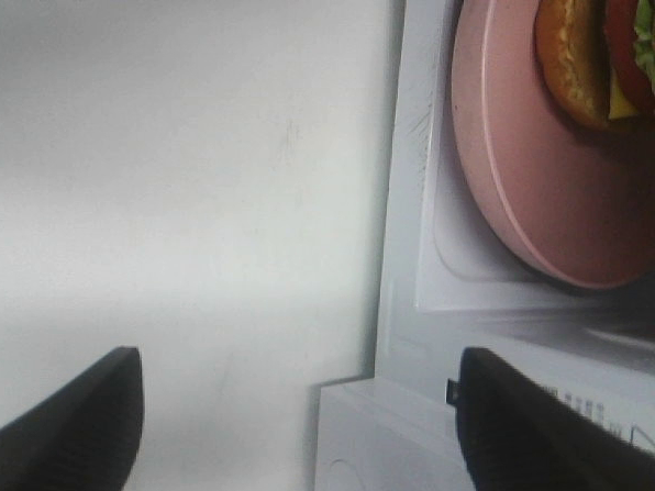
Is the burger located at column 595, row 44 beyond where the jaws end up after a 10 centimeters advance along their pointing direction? Yes.
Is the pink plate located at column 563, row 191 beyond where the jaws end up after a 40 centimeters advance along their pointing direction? No.
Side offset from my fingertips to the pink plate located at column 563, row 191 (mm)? Right by 145 millimeters.
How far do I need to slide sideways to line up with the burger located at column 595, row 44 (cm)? Right by 14.4 centimeters.
